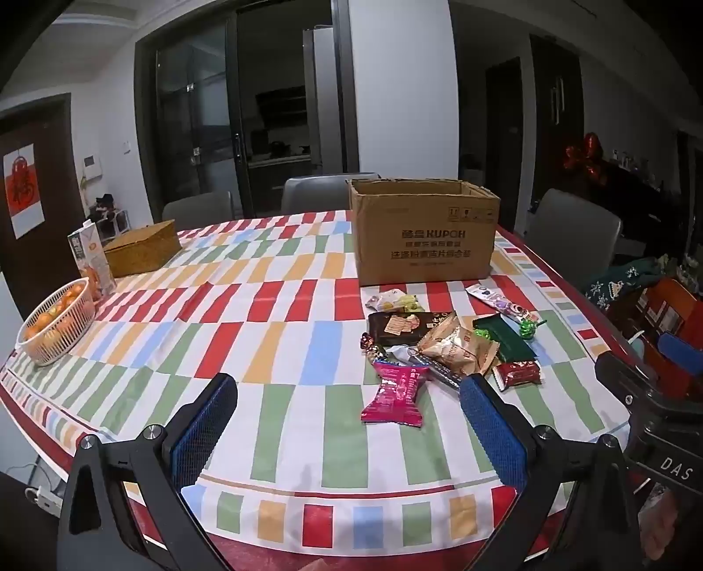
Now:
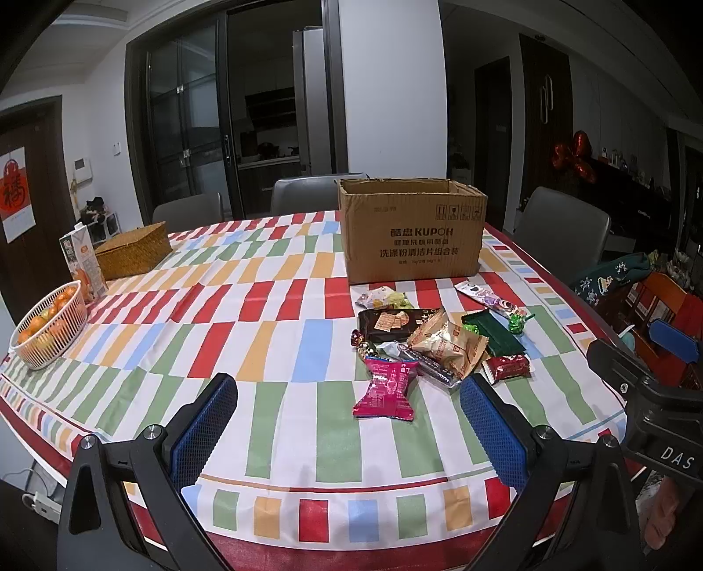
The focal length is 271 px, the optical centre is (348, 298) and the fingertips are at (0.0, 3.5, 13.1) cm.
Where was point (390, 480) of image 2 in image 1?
[397, 487]
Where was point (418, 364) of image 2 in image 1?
[428, 369]
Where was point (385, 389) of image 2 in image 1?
[394, 394]
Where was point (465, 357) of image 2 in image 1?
[476, 362]
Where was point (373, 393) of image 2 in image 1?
[381, 398]
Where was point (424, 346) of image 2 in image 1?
[434, 351]
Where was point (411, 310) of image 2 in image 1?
[421, 313]
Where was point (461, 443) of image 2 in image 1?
[469, 450]
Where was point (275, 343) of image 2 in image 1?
[283, 345]
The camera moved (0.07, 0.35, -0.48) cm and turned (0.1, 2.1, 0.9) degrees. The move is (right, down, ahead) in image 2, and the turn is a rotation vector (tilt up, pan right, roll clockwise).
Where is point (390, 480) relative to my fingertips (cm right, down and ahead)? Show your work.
Match in image 1: (397, 487)
Lens distortion: too large to triangulate
Depth by eye ≈ 18.3 cm
Right of the camera ≈ 3.5 cm
Down from the camera ≈ 14.9 cm
Offset = (right, down, depth) − fingertips = (3.5, 14.9, 18.3) − (0.0, 3.5, 13.1) = (3.5, 11.4, 5.2) cm
Between the fingers? no
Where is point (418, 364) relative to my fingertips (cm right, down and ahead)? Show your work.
Match in image 1: (428, 369)
Lens distortion: small
Without the rotation = (428, 369) rotated by (-0.1, -2.1, -0.9) degrees = (418, 368)
Parallax in y = 368 − 364 = 4 px, too small to triangulate
Depth by eye ≈ 26.7 cm
Right of the camera ≈ 7.2 cm
Down from the camera ≈ 6.8 cm
Offset = (right, down, depth) − fingertips = (7.2, 6.8, 26.7) − (0.0, 3.5, 13.1) = (7.2, 3.3, 13.6) cm
Between the fingers? no
